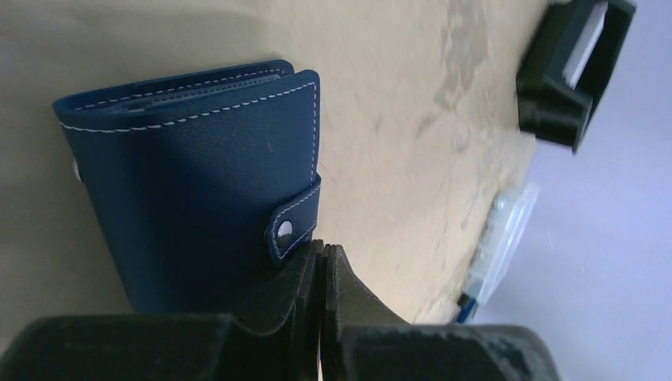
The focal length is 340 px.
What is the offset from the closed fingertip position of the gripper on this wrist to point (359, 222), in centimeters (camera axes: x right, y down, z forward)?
(2.0, -0.5, 7.5)

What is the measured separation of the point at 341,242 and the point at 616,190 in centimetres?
70.0

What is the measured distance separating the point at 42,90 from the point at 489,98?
0.35 m

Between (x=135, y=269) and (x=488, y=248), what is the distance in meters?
0.57

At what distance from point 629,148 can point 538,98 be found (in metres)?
0.40

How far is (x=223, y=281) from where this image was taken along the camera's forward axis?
10.8 cm

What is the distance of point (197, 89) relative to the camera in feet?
0.32

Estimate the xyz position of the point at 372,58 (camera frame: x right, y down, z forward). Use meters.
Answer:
(0.016, -0.068, 0.170)

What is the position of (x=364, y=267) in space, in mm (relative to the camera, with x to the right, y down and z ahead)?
(18, 55, 256)

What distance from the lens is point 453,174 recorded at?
0.34m

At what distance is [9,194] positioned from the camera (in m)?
0.08

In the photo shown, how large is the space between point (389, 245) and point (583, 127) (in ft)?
1.01

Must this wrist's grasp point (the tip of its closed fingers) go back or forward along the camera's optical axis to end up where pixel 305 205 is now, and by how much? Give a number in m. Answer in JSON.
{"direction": "back", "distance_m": 0.022}

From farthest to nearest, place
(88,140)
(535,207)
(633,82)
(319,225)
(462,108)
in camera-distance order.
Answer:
(535,207), (633,82), (462,108), (319,225), (88,140)

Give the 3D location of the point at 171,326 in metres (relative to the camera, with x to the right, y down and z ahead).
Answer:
(-0.016, 0.013, 0.032)

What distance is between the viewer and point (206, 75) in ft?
0.34

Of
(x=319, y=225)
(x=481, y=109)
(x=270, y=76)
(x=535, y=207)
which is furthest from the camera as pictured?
(x=535, y=207)

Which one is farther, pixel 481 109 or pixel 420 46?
pixel 481 109

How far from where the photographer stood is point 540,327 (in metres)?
0.78

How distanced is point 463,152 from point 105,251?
0.31 m

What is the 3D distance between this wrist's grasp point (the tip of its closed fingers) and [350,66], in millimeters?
86

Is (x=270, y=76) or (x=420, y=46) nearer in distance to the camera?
(x=270, y=76)

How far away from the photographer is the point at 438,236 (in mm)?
380

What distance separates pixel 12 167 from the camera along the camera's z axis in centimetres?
7.9

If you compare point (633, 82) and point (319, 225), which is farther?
point (633, 82)

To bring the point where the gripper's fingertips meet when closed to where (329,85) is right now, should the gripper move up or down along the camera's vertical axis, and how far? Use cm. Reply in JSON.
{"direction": "up", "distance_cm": 7.3}

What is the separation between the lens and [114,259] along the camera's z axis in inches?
3.87
